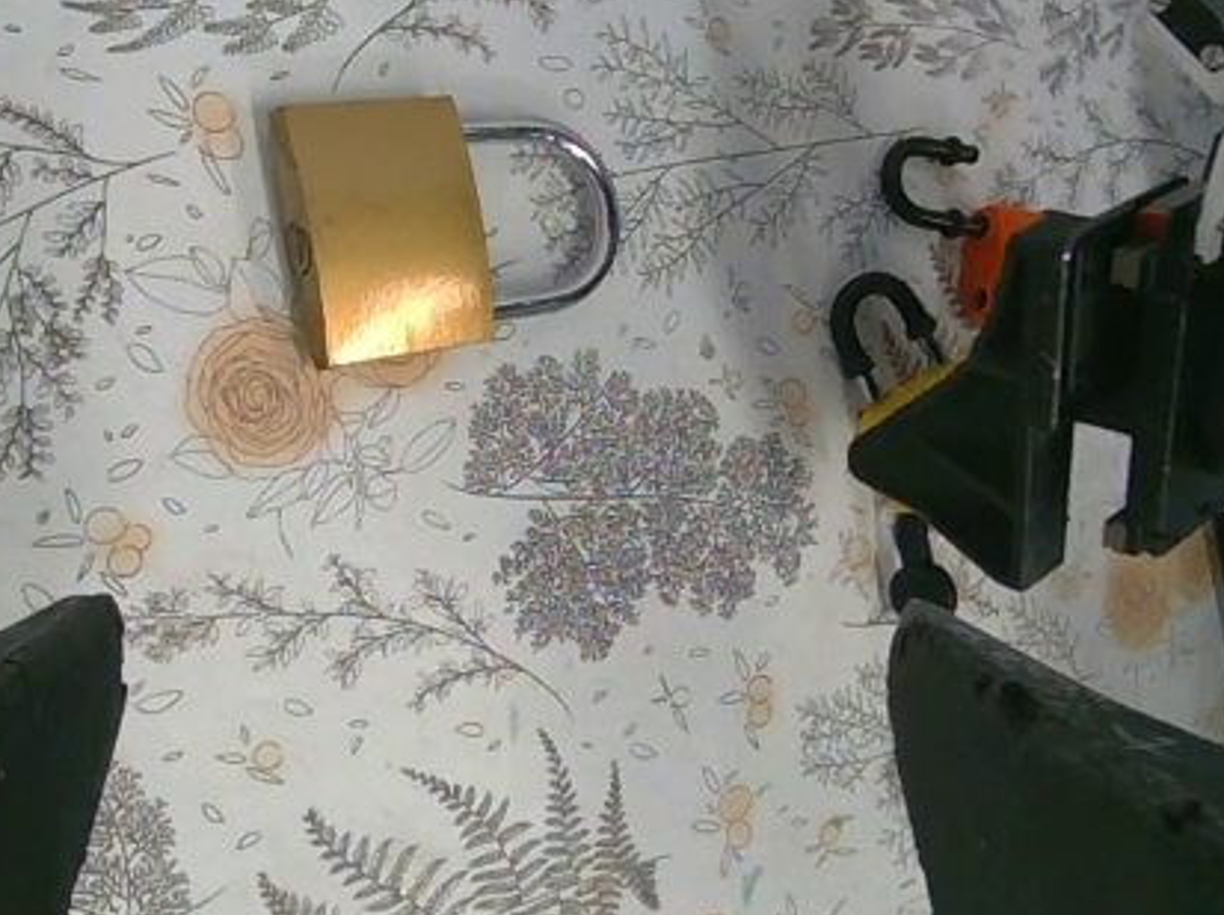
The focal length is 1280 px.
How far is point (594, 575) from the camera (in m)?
0.377
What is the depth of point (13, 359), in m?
0.298
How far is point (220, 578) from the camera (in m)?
0.321
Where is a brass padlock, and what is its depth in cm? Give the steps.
Position in the image: (392, 229)
Edge pixels: (429, 96), (470, 341)
Apparent size = √((470 − 429)² + (341 − 96)²) = 248 px
Actual size ≈ 6.5 cm
Depth = focal length × actual size / apparent size = 1280 × 6.5 / 248 = 33.5 cm
